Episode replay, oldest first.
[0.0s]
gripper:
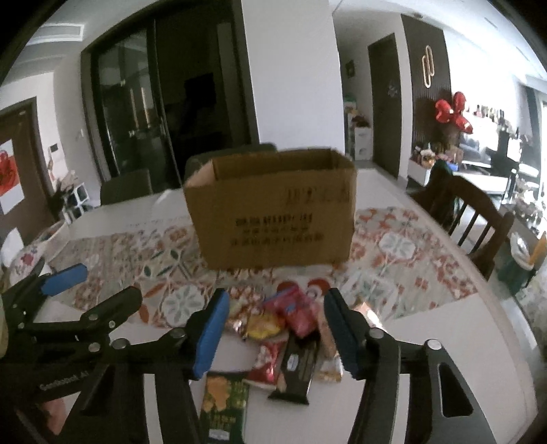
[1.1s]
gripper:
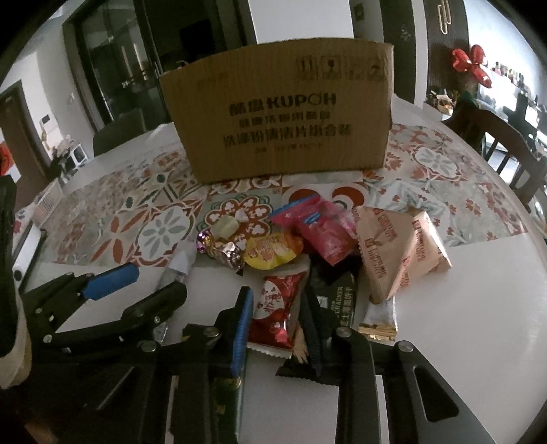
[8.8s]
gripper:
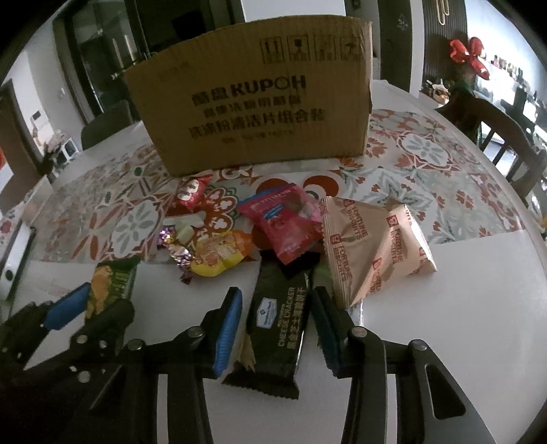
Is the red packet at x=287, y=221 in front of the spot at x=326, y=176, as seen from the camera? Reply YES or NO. YES
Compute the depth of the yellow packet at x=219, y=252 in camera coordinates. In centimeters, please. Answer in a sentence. The yellow packet at x=219, y=252 sits 13.7 centimetres from the camera.
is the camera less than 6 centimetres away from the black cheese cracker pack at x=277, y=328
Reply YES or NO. NO
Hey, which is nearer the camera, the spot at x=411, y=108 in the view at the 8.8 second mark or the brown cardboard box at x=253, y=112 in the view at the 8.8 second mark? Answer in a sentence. Checking the spot at x=411, y=108 in the view at the 8.8 second mark against the brown cardboard box at x=253, y=112 in the view at the 8.8 second mark, the one with less depth is the brown cardboard box at x=253, y=112 in the view at the 8.8 second mark.
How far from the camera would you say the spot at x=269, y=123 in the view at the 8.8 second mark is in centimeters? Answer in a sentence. Measured from the camera, the spot at x=269, y=123 in the view at the 8.8 second mark is 17.9 centimetres away.
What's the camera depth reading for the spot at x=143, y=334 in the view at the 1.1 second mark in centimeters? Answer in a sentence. Relative to the camera, the spot at x=143, y=334 in the view at the 1.1 second mark sits at a depth of 8.5 centimetres.
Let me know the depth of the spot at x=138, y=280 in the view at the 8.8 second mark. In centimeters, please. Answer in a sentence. The depth of the spot at x=138, y=280 in the view at the 8.8 second mark is 15.3 centimetres.
